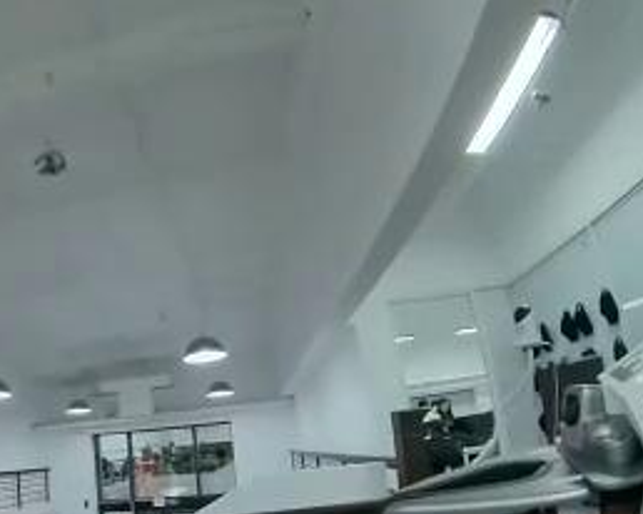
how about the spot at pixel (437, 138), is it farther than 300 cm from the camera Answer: nope
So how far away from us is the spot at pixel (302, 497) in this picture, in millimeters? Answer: Somewhere near 2105 mm.
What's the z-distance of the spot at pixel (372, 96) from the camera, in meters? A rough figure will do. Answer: Around 2.01 m.
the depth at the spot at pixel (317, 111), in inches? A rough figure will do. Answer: That's 109 in.
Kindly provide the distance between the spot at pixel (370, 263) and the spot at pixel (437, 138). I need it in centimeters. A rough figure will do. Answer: I get 106 cm.
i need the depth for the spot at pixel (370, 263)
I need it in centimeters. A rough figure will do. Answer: Around 256 cm.
